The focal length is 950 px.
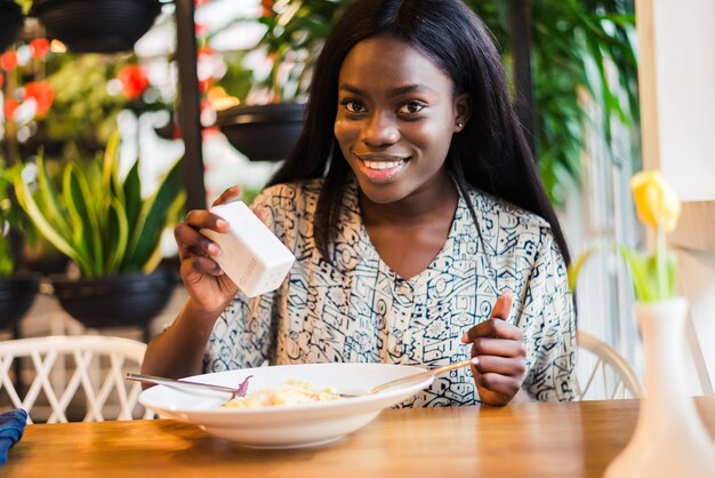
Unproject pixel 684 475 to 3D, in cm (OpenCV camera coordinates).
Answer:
(24, 17, 70)

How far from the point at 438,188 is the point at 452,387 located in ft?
1.23

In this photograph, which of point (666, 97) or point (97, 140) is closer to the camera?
point (666, 97)

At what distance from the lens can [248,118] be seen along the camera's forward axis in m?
2.34

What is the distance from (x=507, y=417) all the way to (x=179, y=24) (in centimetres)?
142

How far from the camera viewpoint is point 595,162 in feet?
12.3

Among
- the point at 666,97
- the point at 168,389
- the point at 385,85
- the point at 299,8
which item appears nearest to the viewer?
the point at 168,389

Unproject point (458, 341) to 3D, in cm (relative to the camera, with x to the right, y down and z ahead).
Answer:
(17, 17, 156)

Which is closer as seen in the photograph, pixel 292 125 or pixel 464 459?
pixel 464 459

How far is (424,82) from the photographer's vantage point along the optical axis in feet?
4.98

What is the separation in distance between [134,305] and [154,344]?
89cm

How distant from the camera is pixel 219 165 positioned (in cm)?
379

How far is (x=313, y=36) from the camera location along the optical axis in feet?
8.98

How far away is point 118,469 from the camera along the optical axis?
0.99 meters

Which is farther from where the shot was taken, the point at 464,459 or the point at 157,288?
the point at 157,288

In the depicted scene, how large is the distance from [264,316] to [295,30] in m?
1.32

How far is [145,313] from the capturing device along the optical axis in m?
2.42

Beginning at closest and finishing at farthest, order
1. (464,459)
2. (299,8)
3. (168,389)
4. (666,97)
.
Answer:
(464,459)
(168,389)
(666,97)
(299,8)

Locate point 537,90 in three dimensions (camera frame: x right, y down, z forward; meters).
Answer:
(0.59, -0.48, 3.08)

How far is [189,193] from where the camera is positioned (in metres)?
2.21

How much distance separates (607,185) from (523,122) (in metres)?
1.86

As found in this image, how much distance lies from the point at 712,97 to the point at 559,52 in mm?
1095

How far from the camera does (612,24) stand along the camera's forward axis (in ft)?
9.00
